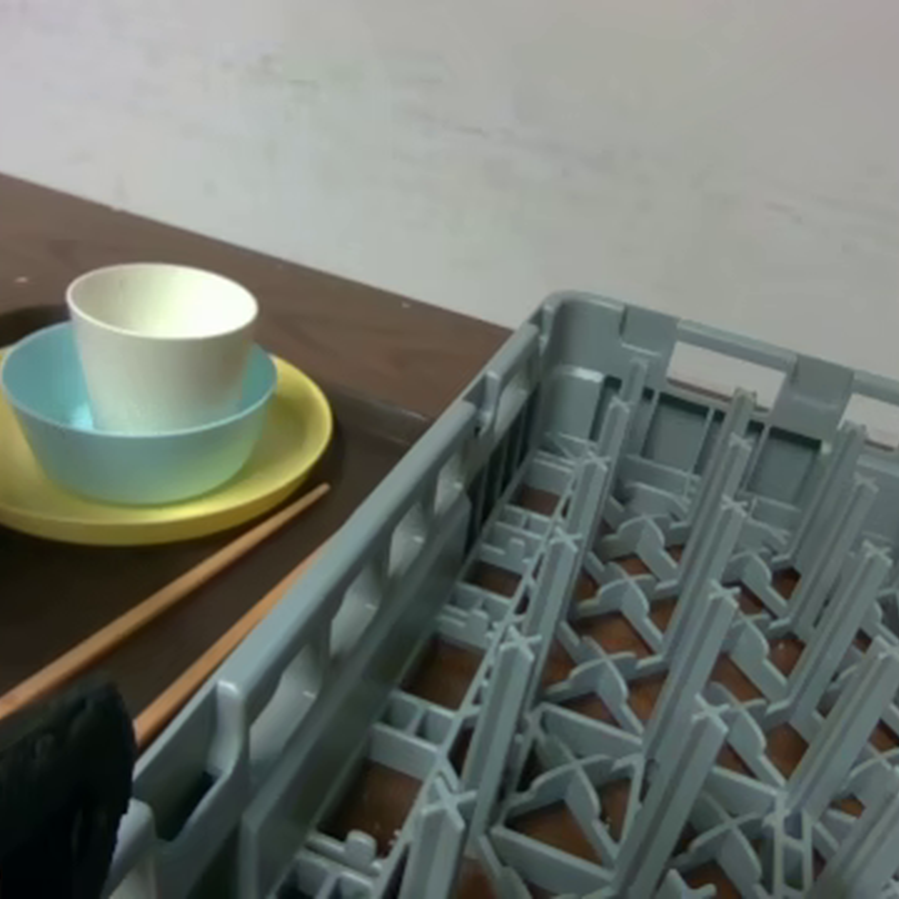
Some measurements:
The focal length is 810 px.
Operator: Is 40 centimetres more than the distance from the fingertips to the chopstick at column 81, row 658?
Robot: yes
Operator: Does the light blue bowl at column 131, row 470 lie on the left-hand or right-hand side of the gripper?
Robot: left
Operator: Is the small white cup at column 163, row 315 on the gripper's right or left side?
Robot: left
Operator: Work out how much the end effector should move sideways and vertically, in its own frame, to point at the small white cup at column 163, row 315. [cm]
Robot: 16.2 centimetres to the left, then 2.8 centimetres down
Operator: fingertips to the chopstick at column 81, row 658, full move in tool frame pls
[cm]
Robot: 15.6 centimetres to the left, then 11.7 centimetres down, then 15.7 centimetres forward
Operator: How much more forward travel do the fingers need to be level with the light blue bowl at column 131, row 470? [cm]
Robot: 23.7 centimetres
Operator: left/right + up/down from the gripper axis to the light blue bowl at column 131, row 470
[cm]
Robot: 16.5 centimetres to the left, then 8.2 centimetres down
